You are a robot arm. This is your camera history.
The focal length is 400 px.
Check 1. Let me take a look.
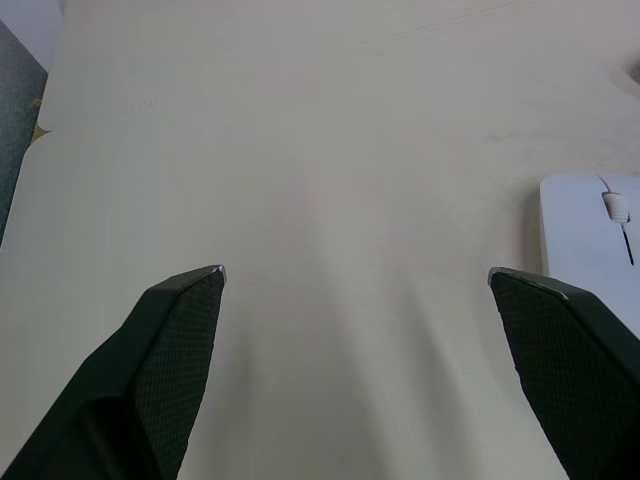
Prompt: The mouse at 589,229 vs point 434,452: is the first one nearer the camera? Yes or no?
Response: no

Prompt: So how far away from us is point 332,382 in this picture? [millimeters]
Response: 158 mm

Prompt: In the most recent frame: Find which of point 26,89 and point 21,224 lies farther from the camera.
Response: point 26,89

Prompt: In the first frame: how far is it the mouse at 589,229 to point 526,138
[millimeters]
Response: 69 mm

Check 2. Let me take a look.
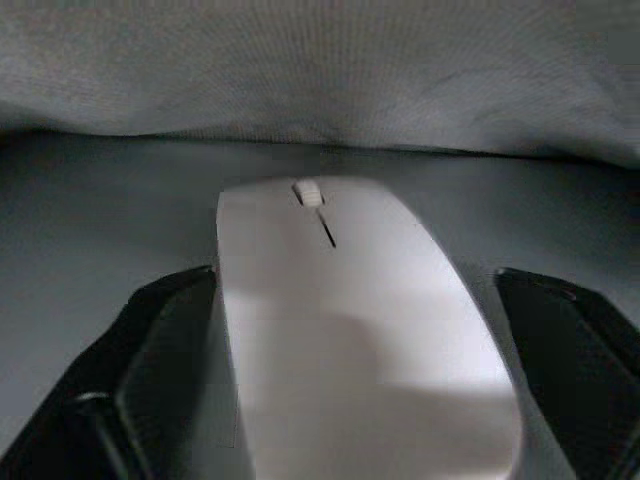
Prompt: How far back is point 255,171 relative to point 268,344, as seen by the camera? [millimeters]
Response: 24 mm

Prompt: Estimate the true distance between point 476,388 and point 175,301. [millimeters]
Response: 59 mm

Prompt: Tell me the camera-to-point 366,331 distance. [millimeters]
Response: 90 mm

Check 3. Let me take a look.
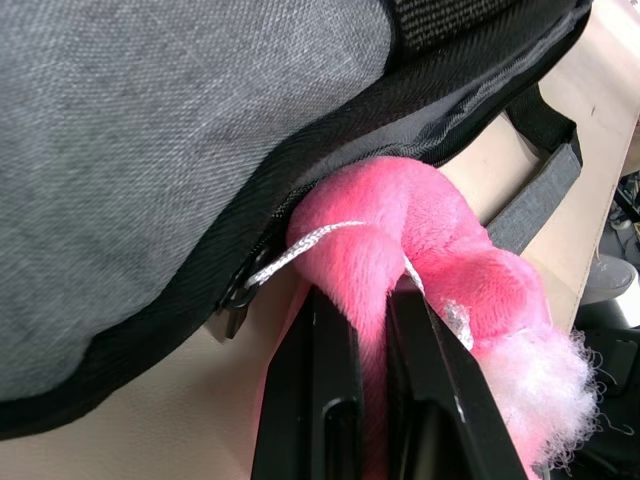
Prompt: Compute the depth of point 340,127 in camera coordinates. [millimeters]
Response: 82 mm

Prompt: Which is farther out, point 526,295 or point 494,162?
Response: point 494,162

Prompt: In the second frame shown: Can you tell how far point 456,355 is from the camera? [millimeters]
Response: 81 mm

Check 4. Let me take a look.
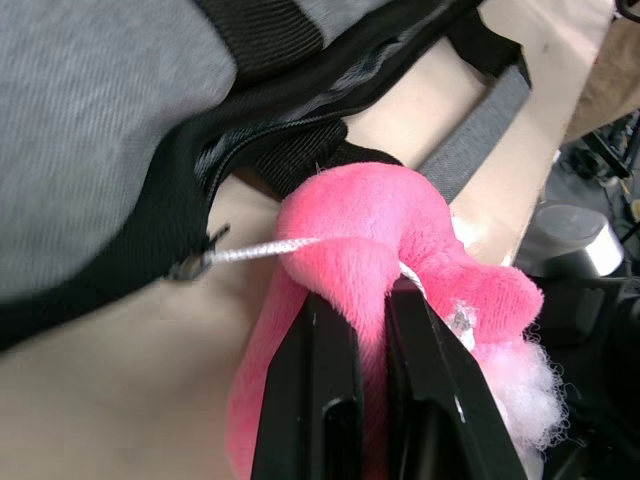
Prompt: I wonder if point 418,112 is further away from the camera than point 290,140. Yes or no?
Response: yes

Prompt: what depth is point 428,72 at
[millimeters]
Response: 198 mm

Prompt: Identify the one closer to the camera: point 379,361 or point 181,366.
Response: point 379,361

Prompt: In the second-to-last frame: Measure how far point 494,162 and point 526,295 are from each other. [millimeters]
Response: 124 mm

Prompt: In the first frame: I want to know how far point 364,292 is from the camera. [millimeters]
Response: 177 mm

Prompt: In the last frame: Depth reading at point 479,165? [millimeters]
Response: 190 mm

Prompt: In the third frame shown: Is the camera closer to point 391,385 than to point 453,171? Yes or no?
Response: yes

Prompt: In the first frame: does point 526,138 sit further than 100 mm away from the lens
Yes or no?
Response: yes

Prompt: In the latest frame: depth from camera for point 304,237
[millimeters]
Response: 83 mm

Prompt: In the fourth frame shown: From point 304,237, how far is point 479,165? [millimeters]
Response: 138 mm

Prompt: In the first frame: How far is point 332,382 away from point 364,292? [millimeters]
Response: 42 mm

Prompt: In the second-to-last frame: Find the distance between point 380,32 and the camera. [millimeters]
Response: 73 mm

